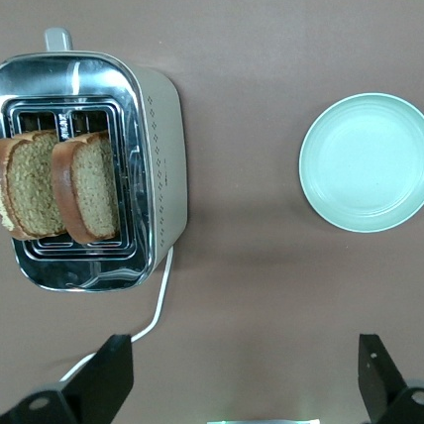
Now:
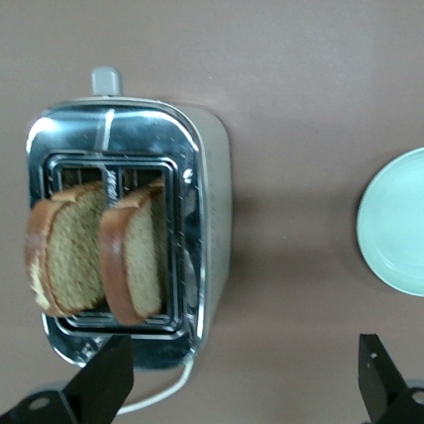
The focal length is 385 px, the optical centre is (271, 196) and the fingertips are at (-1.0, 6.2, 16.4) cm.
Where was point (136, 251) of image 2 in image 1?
[85, 179]
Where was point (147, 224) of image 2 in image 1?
[96, 159]
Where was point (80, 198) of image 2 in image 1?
[37, 138]
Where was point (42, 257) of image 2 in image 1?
[3, 182]
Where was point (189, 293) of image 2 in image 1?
[138, 220]
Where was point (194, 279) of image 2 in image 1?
[142, 207]
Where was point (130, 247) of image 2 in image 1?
[79, 173]
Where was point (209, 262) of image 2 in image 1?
[154, 191]
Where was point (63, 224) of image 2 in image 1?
[22, 158]
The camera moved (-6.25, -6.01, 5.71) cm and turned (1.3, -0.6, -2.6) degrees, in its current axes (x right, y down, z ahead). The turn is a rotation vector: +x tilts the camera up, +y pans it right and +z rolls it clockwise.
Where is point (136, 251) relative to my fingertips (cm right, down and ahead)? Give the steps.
In image 1: (85, 179)
Lens distortion: small
With the camera's turn undone = (85, 179) rotated by (-1.3, 0.6, 2.6) degrees = (91, 180)
Shift in y = 180 − 251 = -71 px
Pixels from centre = 180 − 196 = -16 px
Depth = (focal length × move down − pixels from centre × move ahead) / shift = (385 × (-6.01) − (-16) × 5.71) / (-71) = (-2313.85 − (-91.36)) / (-71) = -2222.49 / (-71) = 31.3 cm
Right of the camera = (x − centre x) × depth / focal length = (136 − 271) × 31.3 / 385 = -11.0 cm
Down from the camera = (y − centre y) × depth / focal length = (251 − 196) × 31.3 / 385 = 4.5 cm
Offset = (right, down, depth) − fingertips = (-11.0, 4.5, 31.3) − (-1.0, 6.2, 16.4) = (-10.0, -1.7, 14.9) cm
Between the fingers? no
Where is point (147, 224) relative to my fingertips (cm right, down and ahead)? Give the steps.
In image 1: (96, 159)
Lens distortion: small
With the camera's turn undone = (96, 159) rotated by (-1.3, 0.6, 2.6) degrees = (103, 160)
Shift in y = 160 − 224 = -64 px
Pixels from centre = 160 − 196 = -36 px
Depth = (focal length × move down − pixels from centre × move ahead) / shift = (385 × (-6.01) − (-36) × 5.71) / (-64) = (-2313.85 − (-205.56)) / (-64) = -2108.29 / (-64) = 32.9 cm
Right of the camera = (x − centre x) × depth / focal length = (147 − 271) × 32.9 / 385 = -10.6 cm
Down from the camera = (y − centre y) × depth / focal length = (224 − 196) × 32.9 / 385 = 2.4 cm
Offset = (right, down, depth) − fingertips = (-10.6, 2.4, 32.9) − (-1.0, 6.2, 16.4) = (-9.6, -3.8, 16.5) cm
Between the fingers? no
